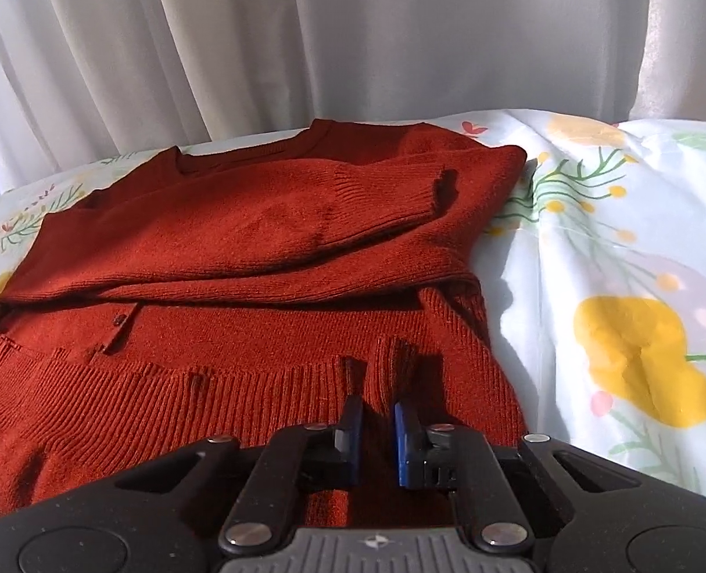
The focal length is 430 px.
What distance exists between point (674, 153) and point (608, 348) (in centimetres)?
21.2

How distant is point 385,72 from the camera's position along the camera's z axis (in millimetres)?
430

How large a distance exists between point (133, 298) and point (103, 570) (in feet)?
0.82

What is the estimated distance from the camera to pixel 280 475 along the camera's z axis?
0.237 feet

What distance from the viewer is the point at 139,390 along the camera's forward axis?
199 mm

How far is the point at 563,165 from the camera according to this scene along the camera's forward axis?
0.27 meters

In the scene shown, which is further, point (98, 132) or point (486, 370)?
point (98, 132)

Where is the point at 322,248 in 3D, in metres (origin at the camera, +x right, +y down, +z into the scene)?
(-0.017, -0.021, 0.242)

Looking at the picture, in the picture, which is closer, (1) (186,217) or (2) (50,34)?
(1) (186,217)

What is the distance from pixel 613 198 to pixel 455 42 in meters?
0.25

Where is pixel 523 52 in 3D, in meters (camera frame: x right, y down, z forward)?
(0.168, -0.240, 0.369)

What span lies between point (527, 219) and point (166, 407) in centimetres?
22.2

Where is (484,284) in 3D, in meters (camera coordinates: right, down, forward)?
(0.066, -0.002, 0.213)

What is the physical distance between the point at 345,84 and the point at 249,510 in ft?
1.55

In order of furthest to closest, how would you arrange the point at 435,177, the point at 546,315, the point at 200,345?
the point at 435,177 → the point at 200,345 → the point at 546,315

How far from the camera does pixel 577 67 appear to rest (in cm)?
35.7

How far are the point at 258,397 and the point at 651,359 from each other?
0.17 metres

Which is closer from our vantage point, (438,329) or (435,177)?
(438,329)

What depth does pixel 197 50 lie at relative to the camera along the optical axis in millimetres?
406

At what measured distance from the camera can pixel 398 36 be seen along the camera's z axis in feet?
1.30

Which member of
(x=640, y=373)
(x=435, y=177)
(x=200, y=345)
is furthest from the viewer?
(x=435, y=177)

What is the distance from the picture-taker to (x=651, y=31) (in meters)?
0.29

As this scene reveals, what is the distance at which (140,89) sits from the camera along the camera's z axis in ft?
1.58
